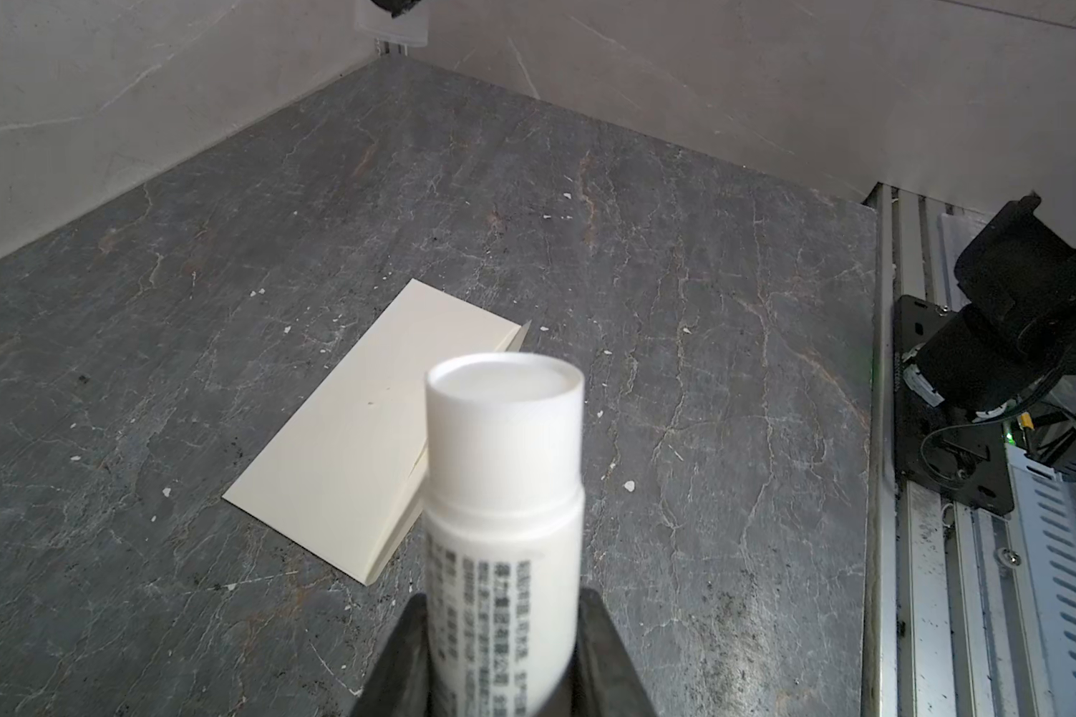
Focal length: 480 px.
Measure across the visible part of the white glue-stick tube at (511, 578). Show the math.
Actual size ≈ 2.3 cm
Edge pixels: (427, 578), (579, 578)
Apparent size = 579 - 427 = 152 px
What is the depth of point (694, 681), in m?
0.261
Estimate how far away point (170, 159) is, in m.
0.530
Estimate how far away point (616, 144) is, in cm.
61.2
